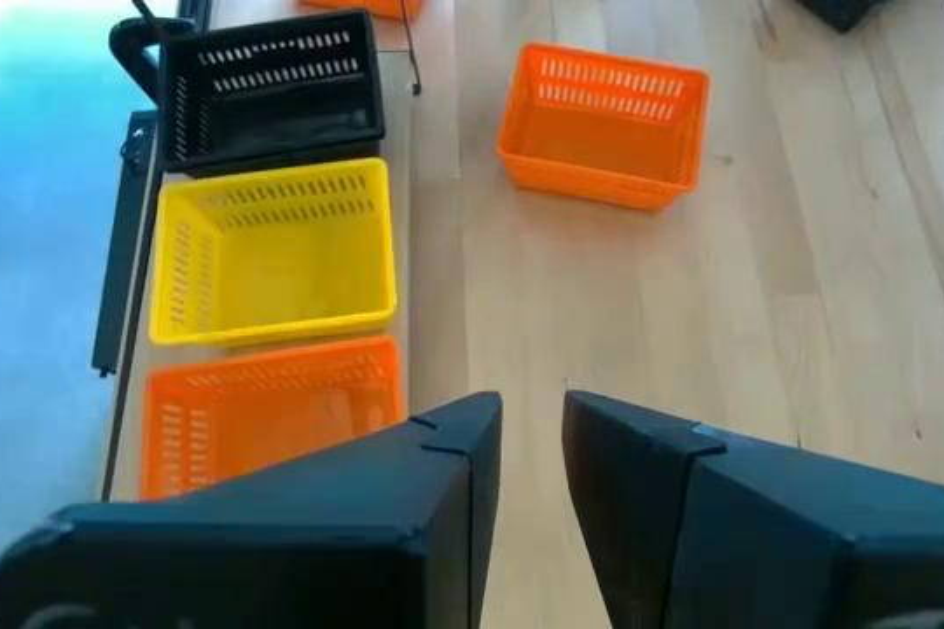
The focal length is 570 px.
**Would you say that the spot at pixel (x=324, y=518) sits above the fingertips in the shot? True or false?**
false

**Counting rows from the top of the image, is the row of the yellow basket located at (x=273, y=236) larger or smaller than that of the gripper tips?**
smaller

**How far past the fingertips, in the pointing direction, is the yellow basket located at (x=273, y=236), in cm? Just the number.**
32.9

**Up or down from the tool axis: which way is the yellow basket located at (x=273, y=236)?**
down

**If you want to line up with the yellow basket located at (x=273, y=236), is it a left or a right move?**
left

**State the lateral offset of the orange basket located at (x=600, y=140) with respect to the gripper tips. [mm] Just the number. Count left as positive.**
-93

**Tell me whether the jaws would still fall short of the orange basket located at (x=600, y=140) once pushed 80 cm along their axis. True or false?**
false

